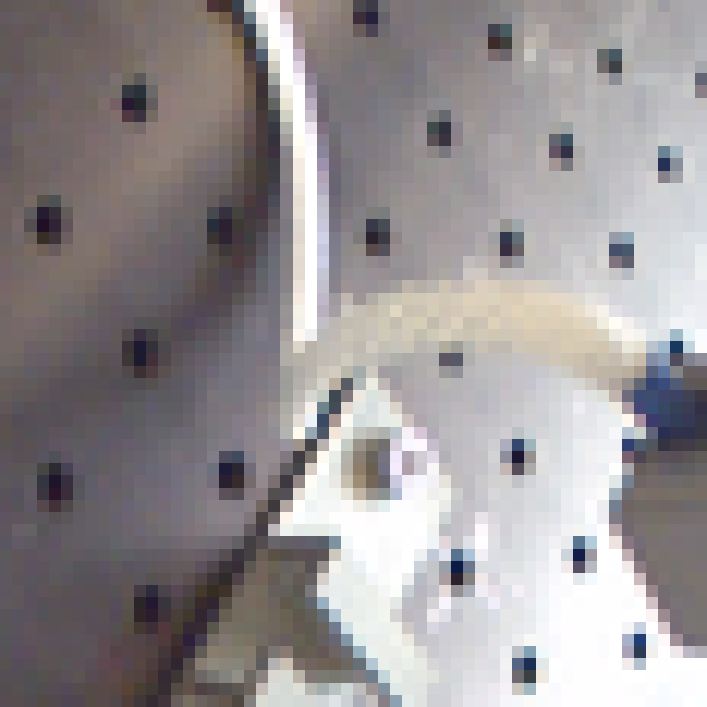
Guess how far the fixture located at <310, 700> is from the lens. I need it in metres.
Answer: I'd say 0.211 metres.
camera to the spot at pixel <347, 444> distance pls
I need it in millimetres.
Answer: Depth: 246 millimetres.
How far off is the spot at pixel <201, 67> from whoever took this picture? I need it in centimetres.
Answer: The spot at pixel <201, 67> sits about 23.8 centimetres away.
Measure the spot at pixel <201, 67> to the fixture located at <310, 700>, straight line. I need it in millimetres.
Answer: About 91 millimetres apart.
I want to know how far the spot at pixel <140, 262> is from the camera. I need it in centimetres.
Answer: Close to 22.9 centimetres.
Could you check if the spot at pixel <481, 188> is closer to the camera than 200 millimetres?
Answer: Nope
